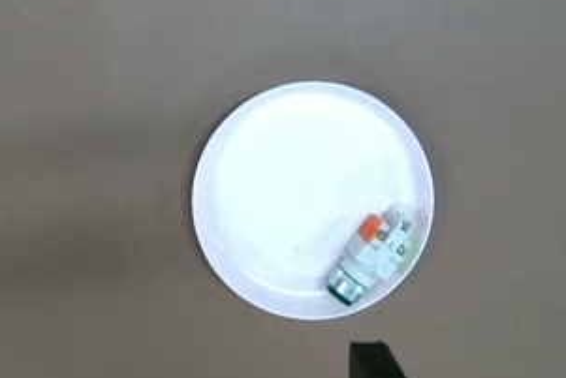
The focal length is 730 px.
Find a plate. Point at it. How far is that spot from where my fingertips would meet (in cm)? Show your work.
Where the fingertips would meet: pixel (134, 358), depth ≈ 16.4 cm
Plate: pixel (311, 157), depth ≈ 57.2 cm
Forward = object depth - fingertip depth = 57.2 - 16.4 = 40.8 cm
Right of the fingertips ≈ 11.2 cm
Down from the fingertips ≈ -1.0 cm
Straight-line distance = sqrt(forward^2 + right^2 + down^2) = sqrt(40.8^2 + 11.2^2 + (-1.0)^2) = 42.3 cm
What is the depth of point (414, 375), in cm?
58.2
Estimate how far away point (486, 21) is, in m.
0.565
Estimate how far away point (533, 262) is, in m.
0.574
